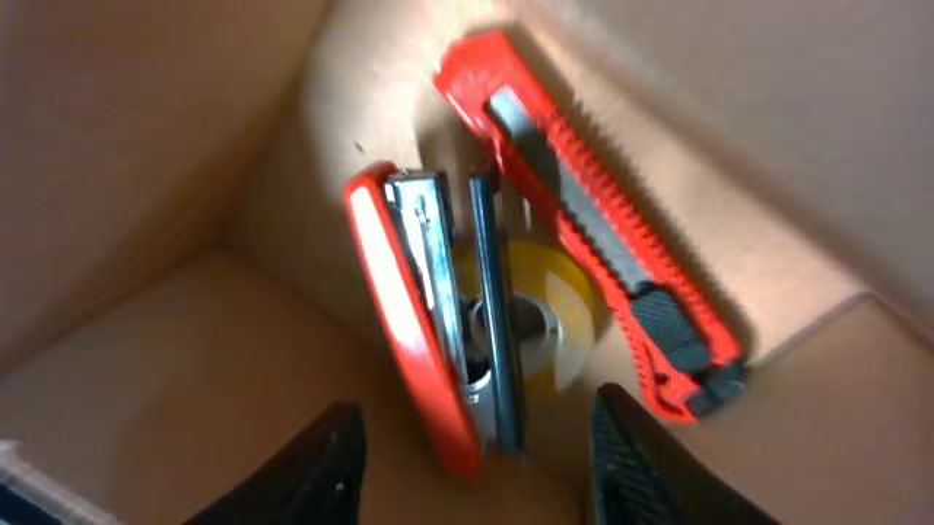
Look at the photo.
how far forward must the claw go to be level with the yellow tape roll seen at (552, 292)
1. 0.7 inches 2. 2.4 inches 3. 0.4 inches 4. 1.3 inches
2.
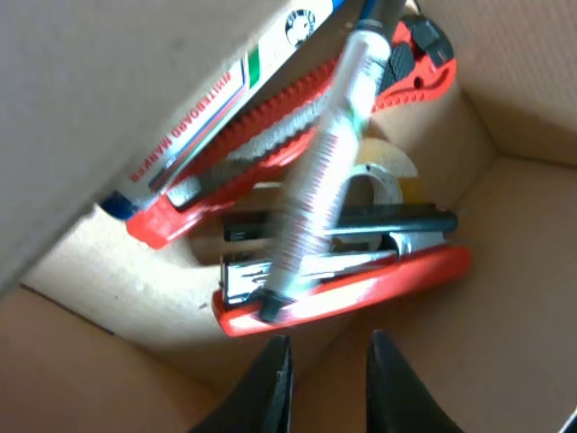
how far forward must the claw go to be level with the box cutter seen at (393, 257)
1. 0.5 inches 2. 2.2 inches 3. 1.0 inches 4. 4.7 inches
2.
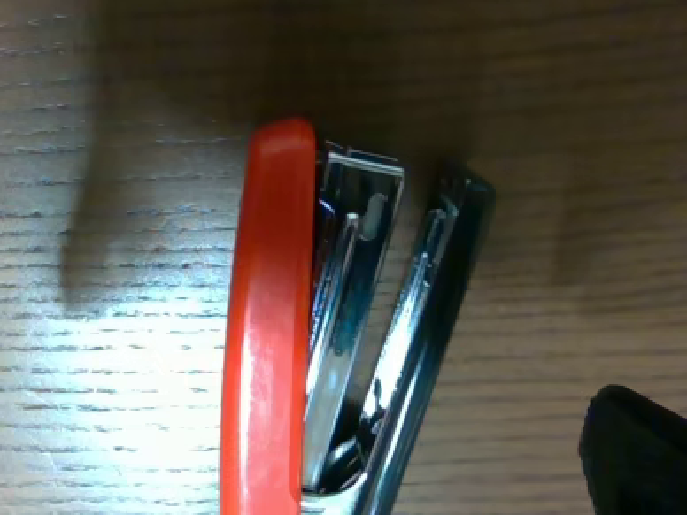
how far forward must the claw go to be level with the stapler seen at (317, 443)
0.5 inches.
